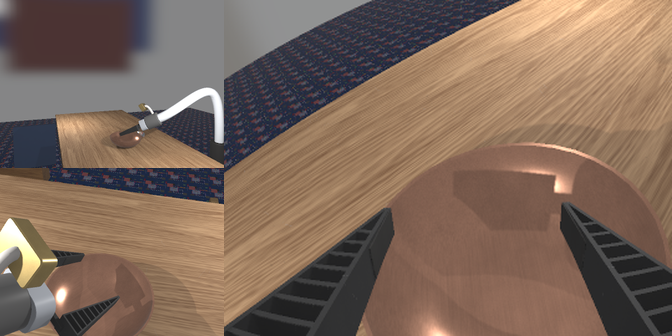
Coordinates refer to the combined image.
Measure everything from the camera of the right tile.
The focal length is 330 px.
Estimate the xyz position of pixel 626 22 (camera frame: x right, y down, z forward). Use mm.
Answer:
(289, -227, 435)

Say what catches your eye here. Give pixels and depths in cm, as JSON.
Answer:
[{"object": "bowl", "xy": [500, 273], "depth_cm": 21.8}]

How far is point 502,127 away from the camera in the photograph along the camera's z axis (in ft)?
1.074

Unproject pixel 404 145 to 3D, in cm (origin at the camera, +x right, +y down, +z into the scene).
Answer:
(-4.6, -2.4, 34.1)

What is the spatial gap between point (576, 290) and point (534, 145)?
0.348 ft

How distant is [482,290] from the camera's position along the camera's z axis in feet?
0.696

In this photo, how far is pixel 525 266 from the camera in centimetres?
21.7

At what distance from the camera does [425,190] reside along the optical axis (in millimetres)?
239

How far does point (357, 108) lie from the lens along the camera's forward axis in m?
0.412

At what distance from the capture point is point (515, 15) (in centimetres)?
52.5

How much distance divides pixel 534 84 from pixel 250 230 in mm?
357

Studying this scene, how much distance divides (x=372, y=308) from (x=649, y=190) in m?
0.222

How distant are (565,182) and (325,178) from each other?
0.237 meters

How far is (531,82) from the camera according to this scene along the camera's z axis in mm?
371

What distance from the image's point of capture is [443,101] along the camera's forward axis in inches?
15.01
